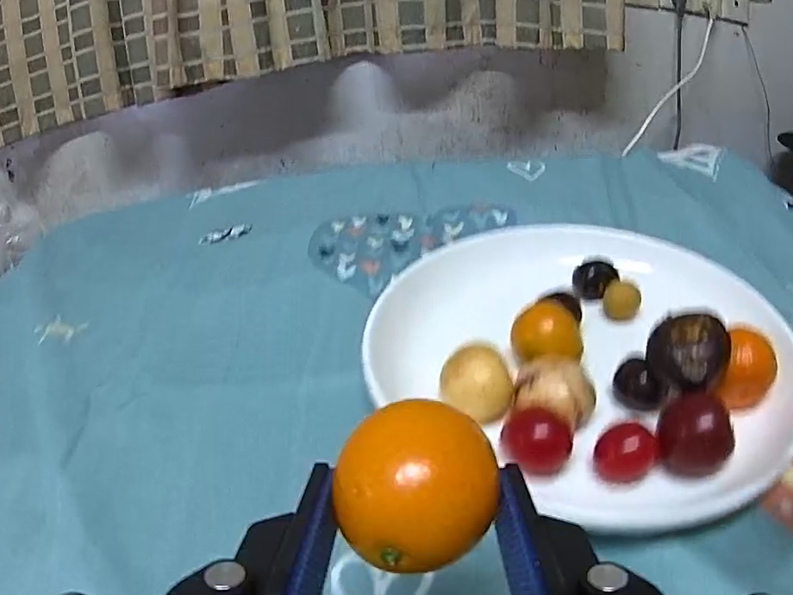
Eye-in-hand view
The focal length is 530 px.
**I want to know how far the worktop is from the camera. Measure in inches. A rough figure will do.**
12 inches.

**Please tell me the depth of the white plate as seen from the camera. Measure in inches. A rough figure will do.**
12 inches.

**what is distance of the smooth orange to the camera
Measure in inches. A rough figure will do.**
4 inches.

